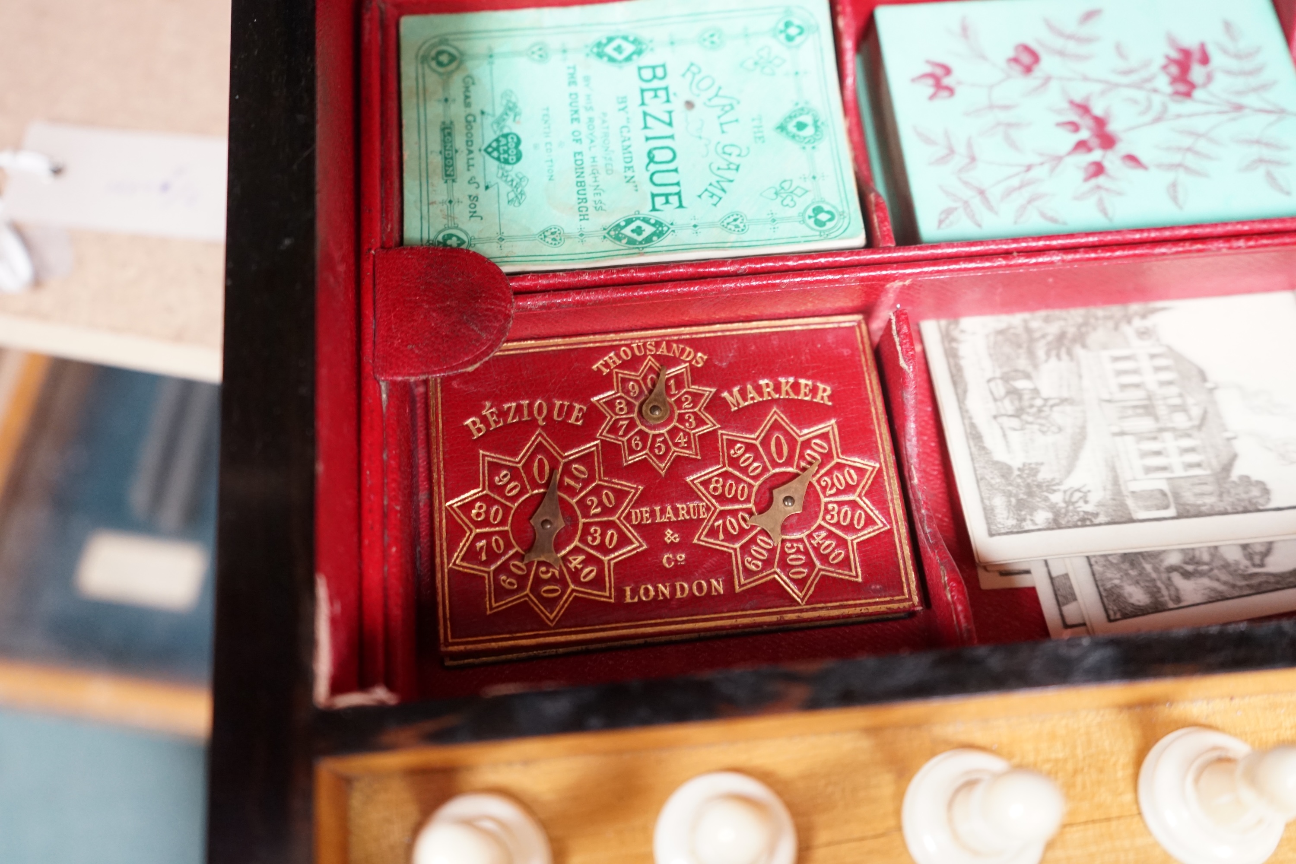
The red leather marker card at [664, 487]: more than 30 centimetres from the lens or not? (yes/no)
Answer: no
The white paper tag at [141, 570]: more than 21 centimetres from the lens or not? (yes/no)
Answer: yes
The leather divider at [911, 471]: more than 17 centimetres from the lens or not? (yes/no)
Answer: yes
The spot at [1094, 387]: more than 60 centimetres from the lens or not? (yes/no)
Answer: no
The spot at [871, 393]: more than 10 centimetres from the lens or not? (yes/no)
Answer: yes
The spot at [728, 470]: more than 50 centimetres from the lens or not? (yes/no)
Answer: no
